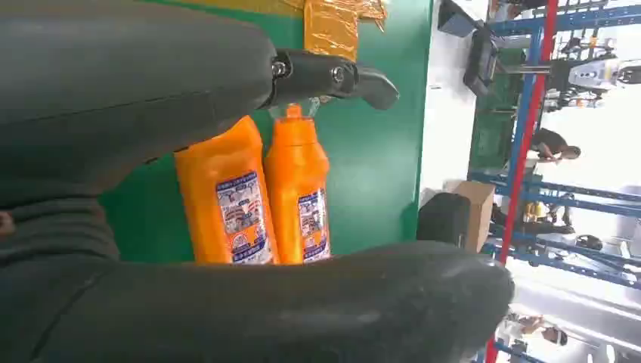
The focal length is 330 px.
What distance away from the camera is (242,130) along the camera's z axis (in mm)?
300

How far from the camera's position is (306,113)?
397 mm

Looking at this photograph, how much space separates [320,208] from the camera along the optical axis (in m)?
0.41
